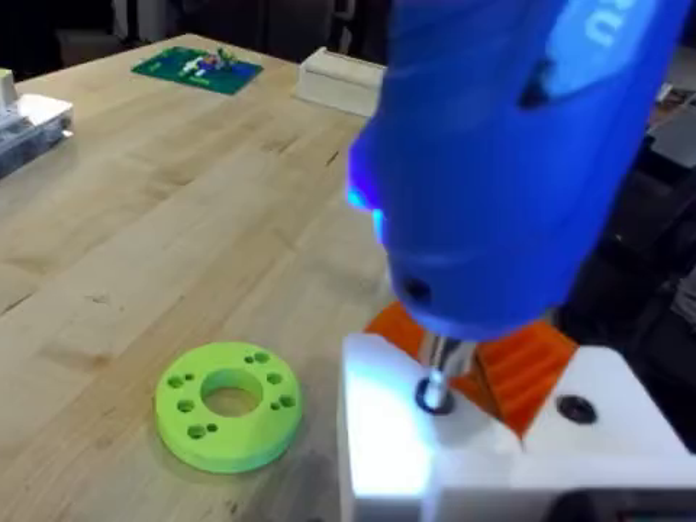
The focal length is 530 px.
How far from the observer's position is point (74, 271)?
400mm

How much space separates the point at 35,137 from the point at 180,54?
16.13 inches

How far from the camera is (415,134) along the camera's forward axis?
0.279 feet

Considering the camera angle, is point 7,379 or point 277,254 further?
point 277,254

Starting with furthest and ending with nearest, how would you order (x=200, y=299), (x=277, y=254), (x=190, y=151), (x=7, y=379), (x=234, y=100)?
(x=234, y=100), (x=190, y=151), (x=277, y=254), (x=200, y=299), (x=7, y=379)

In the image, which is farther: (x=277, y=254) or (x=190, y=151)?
(x=190, y=151)

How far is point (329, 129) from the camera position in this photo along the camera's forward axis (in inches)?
28.52

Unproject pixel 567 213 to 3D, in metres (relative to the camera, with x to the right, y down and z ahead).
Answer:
(0.035, -0.007, 0.086)

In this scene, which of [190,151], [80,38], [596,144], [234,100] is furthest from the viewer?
[80,38]

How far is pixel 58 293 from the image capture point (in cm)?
37.8

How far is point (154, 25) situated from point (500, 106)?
2.50 metres

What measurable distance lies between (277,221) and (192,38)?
0.61m

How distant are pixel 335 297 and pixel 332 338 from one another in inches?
1.96

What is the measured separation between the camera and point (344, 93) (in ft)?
2.57

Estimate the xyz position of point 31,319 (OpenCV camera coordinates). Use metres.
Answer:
(-0.219, 0.041, 0.353)

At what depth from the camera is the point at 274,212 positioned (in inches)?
20.81

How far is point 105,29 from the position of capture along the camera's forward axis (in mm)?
2225

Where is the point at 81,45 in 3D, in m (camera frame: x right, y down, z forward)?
(-1.073, -0.868, 2.084)

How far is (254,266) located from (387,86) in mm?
375

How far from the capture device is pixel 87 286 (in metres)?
0.39

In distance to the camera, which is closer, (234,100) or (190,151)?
(190,151)

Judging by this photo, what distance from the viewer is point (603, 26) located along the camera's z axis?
0.07 meters

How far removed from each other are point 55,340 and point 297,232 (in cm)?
23.5
